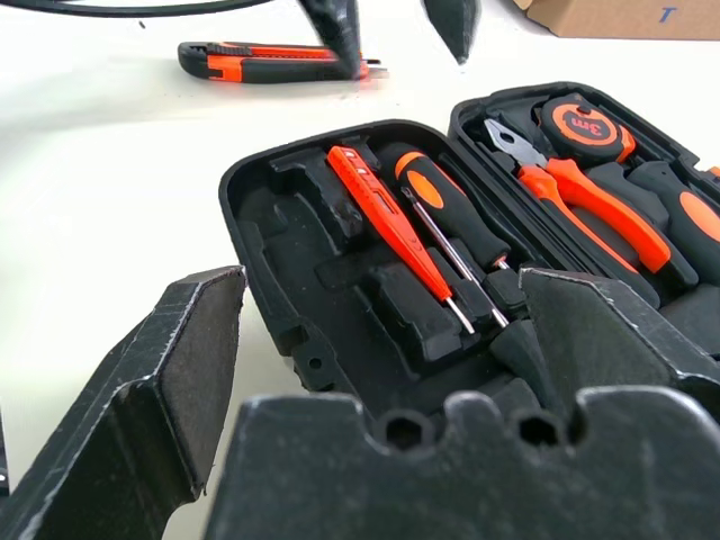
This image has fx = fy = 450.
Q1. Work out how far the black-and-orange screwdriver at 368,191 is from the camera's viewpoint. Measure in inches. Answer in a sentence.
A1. The distance between the lens and the black-and-orange screwdriver at 368,191 is 9.1 in.

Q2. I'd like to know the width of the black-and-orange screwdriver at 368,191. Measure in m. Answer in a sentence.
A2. To fit around the black-and-orange screwdriver at 368,191, the fingers should spread 0.014 m.

